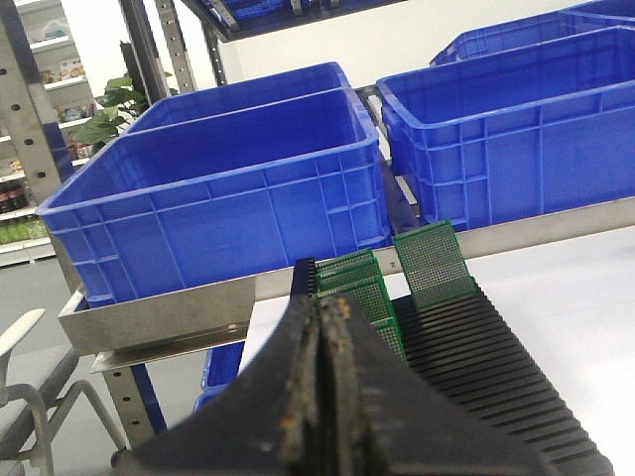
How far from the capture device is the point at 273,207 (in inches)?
23.26

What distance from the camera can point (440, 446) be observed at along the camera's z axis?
0.055 m

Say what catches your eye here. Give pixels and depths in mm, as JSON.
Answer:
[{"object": "circuit boards", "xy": [434, 262], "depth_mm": 473}]

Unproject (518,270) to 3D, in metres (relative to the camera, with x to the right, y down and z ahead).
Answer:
(0.230, 0.062, 0.562)

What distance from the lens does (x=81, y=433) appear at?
1668 millimetres

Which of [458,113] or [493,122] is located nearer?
[493,122]

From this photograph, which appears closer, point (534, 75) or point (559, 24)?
point (534, 75)

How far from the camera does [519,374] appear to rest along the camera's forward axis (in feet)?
1.148

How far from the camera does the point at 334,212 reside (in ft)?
1.964

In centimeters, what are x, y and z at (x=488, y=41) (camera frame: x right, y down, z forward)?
(59.9, -61.5, 172.6)

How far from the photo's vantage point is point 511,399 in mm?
330

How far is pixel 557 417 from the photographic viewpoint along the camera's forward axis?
30.3cm

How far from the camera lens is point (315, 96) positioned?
0.836 metres

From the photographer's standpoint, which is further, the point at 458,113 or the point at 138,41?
the point at 138,41

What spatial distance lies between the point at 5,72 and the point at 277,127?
40.3 cm

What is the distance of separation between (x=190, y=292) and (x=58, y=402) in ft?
2.800

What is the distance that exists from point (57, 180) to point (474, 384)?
0.641 metres

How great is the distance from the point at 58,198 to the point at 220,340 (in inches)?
10.90
